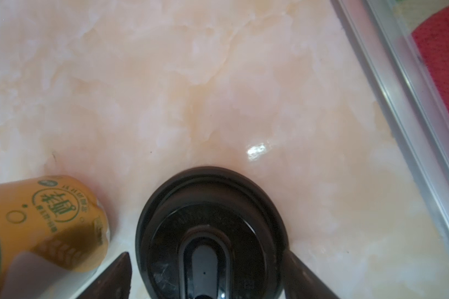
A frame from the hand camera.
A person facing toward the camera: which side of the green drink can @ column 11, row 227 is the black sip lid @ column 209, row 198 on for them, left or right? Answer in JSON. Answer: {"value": "left"}
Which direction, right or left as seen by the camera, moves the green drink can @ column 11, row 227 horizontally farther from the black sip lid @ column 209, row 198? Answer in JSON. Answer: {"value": "left"}
